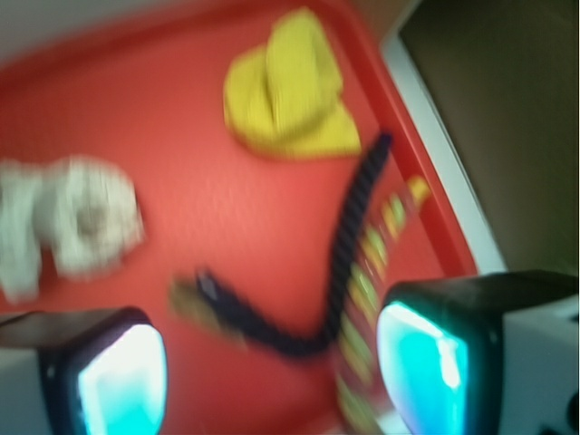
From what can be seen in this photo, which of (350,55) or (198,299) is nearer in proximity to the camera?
(198,299)

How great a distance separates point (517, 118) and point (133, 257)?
0.27 m

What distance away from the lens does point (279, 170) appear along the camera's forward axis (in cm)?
21.1

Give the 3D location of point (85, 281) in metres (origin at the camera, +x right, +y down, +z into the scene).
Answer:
(-0.121, 0.038, 0.185)

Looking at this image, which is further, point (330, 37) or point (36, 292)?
point (330, 37)

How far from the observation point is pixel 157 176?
19.9 cm

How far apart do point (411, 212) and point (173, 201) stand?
169mm

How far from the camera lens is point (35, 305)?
7.05 inches

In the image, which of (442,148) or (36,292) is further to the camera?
(442,148)

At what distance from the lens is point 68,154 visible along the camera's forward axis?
19.3 centimetres

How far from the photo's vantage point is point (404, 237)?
216 millimetres

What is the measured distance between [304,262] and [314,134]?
0.288 feet

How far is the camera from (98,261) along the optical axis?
0.18m

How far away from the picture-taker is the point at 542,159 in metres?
0.18

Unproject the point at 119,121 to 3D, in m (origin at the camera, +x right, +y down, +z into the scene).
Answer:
(-0.107, -0.068, 0.199)

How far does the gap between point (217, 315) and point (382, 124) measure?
0.579 feet

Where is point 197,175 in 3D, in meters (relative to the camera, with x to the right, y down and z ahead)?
(-0.053, -0.032, 0.203)

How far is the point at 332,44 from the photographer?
0.23 meters

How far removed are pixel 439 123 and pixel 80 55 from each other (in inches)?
10.83

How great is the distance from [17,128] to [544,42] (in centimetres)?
33.4

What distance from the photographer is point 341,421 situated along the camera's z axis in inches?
7.66
